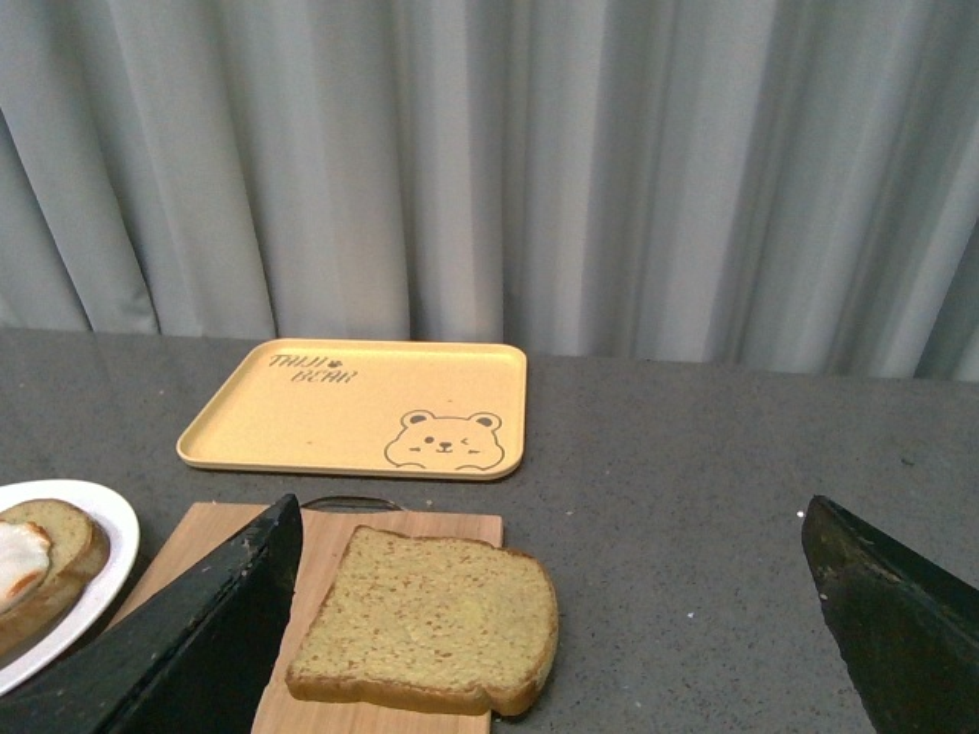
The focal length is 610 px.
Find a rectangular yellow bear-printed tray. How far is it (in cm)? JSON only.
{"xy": [314, 405], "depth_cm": 61.7}
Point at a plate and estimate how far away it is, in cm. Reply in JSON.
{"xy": [110, 511], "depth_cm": 44.5}
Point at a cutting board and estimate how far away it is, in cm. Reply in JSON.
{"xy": [208, 523], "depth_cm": 45.2}
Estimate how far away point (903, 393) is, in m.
0.649
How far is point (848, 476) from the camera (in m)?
0.527
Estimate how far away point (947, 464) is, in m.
0.542
